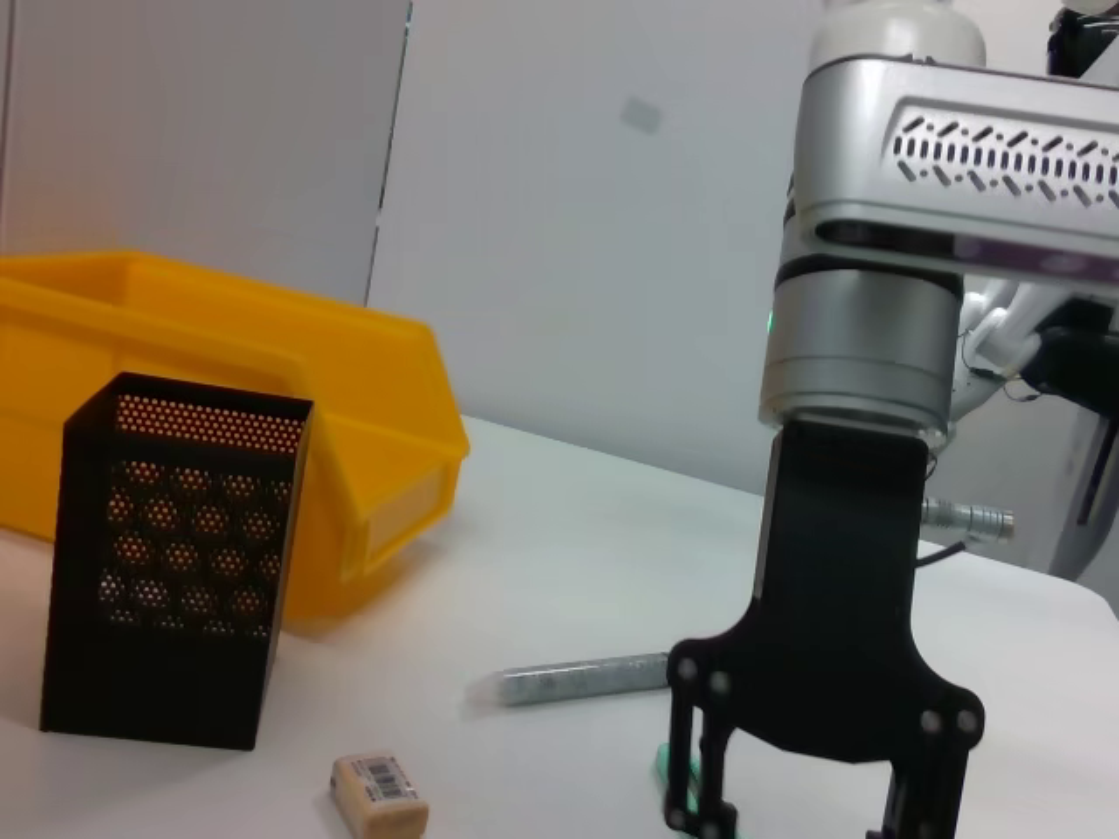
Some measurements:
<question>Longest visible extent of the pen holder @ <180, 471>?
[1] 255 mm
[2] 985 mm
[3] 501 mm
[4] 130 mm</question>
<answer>[4]</answer>
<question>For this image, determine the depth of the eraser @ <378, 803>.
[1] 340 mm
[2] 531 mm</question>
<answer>[1]</answer>
